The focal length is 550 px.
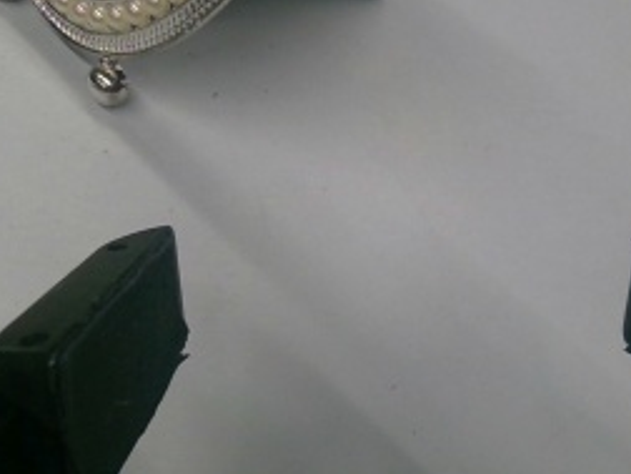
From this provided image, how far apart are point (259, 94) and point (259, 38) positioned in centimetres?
2.8

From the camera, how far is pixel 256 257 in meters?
0.152

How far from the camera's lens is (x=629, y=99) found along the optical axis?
23.1 cm

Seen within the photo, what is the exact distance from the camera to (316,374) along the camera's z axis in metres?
0.139

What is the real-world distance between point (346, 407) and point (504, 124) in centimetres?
12.6

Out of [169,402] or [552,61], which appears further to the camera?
[552,61]

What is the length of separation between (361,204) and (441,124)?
0.052 m

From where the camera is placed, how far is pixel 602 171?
0.660ft

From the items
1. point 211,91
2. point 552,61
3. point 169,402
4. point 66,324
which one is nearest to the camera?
point 66,324

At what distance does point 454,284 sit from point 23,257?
0.115 metres

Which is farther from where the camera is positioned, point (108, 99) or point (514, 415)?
point (108, 99)

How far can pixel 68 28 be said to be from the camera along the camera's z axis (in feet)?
0.545

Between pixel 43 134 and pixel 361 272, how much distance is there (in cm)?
9.8

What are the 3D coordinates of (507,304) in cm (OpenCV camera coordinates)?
(5.8, 2.0, 16.1)

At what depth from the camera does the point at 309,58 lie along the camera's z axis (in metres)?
0.198

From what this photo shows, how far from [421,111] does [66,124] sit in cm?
11.7

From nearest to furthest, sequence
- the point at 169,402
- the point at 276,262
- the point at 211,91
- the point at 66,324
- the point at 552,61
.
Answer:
the point at 66,324 < the point at 169,402 < the point at 276,262 < the point at 211,91 < the point at 552,61

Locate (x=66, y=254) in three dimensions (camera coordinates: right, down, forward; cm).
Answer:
(-6.2, 0.4, 14.2)

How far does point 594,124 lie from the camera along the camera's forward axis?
21.6 cm

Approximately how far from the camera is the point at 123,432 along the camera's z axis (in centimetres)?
7.6

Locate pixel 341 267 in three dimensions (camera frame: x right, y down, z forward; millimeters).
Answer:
(8, 8, 156)

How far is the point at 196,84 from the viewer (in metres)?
0.180
